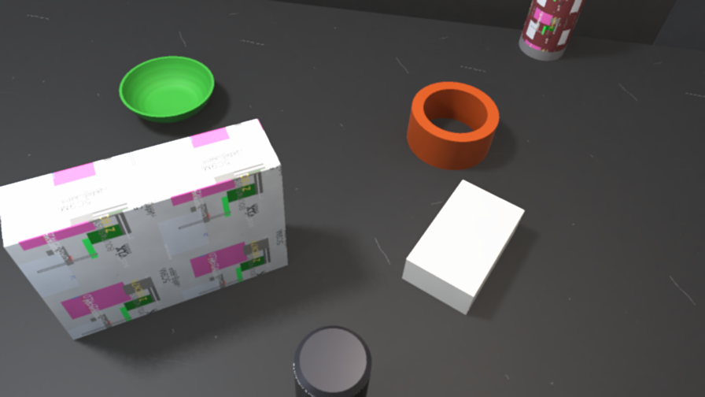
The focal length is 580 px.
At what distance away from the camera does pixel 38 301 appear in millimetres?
548

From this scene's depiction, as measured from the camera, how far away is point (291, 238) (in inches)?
23.94

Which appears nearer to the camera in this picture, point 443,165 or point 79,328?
point 79,328

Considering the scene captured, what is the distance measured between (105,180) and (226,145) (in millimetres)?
97

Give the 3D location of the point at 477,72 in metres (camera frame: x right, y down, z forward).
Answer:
(0.174, -0.174, 0.797)

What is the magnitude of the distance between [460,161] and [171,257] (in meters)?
0.34

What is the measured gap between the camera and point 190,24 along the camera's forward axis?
0.83 metres

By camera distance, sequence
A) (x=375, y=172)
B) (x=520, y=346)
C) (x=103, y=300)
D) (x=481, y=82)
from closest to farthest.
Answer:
1. (x=103, y=300)
2. (x=520, y=346)
3. (x=375, y=172)
4. (x=481, y=82)

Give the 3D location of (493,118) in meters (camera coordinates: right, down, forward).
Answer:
(0.164, -0.093, 0.670)

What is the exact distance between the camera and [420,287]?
0.57m

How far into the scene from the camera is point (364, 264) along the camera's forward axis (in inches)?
23.33

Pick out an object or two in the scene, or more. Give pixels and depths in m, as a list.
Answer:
- box (462, 246): 0.567 m
- bowl (167, 89): 0.737 m

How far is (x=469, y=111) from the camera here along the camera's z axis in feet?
2.34

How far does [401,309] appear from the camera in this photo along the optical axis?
0.56 m

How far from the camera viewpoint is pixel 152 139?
68.6 centimetres

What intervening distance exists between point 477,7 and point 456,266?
26.32 inches

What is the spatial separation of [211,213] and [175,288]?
0.340 feet

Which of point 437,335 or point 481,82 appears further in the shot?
point 481,82
